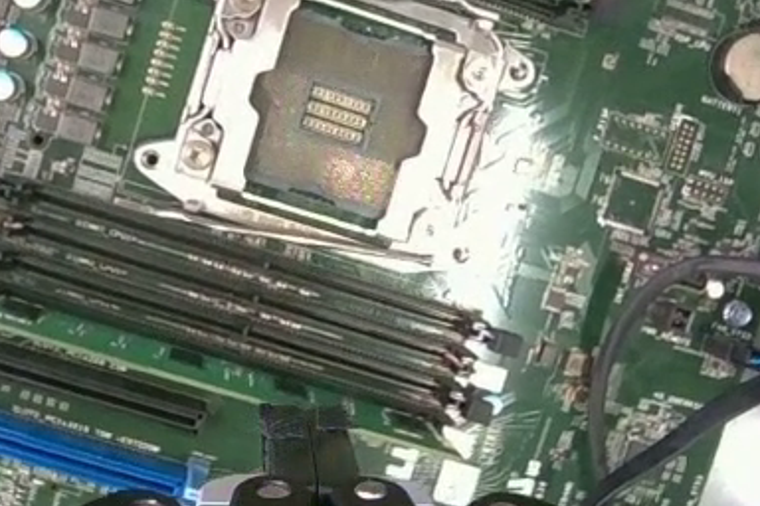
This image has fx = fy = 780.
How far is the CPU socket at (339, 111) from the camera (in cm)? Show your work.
Physical size ≈ 8.5 cm
Endpoints: (195, 77), (482, 145)
Size in the image = √((482 - 195)² + (145 - 77)²) = 295 px
Distance = focal length · physical size / size in the image = 780 · 8.5 / 295 = 22.5 cm
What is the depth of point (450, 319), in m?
0.230
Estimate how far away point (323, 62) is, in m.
0.225
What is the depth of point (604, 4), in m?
0.213
